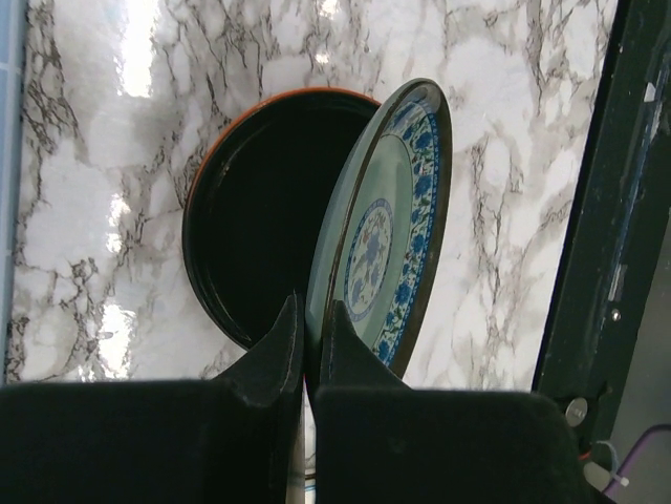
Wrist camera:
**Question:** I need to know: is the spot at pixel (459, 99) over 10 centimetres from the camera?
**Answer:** yes

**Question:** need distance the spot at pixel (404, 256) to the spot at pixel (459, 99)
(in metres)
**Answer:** 0.136 metres

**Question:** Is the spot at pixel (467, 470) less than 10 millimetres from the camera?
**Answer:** no

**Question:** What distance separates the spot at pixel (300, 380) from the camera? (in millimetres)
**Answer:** 82 millimetres

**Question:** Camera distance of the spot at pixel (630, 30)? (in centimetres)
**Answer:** 34.1 centimetres

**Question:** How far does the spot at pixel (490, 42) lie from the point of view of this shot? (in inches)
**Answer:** 11.3 inches

